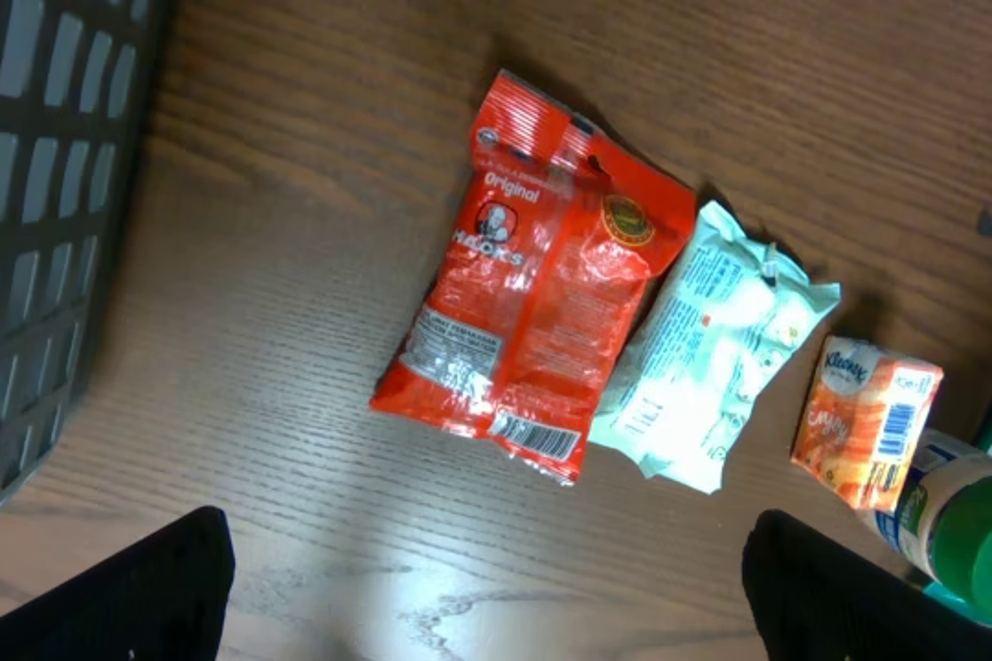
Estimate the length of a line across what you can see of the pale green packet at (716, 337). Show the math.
Real size ≈ 12.6 cm
Edges: (637, 461), (774, 248)
Apparent size = sqrt((774 - 637)^2 + (461 - 248)^2) = 253 px
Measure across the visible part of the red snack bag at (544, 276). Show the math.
Real size ≈ 14.9 cm
Edges: (483, 435), (600, 132)
Apparent size = sqrt((600 - 483)^2 + (435 - 132)^2) = 325 px
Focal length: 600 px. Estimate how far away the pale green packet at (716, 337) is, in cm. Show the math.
Depth = focal length * real size / apparent size = 600 * 12.6 / 253 = 29.9 cm
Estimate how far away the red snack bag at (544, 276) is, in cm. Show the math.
Depth = focal length * real size / apparent size = 600 * 14.9 / 325 = 27.5 cm
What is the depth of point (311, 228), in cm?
28.5
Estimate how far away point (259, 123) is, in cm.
27.3
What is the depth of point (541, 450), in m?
0.291
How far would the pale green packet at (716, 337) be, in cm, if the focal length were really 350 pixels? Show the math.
Depth = focal length * real size / apparent size = 350 * 12.6 / 253 = 17.4 cm
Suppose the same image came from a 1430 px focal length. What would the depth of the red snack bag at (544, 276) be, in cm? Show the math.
Depth = focal length * real size / apparent size = 1430 * 14.9 / 325 = 65.6 cm
